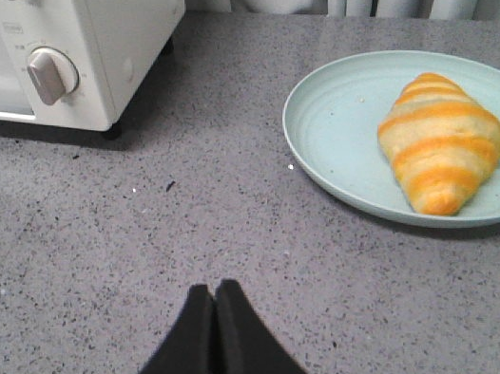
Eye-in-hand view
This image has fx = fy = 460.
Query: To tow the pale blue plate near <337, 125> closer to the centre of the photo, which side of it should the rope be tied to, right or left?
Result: left
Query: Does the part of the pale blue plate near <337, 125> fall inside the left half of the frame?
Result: no
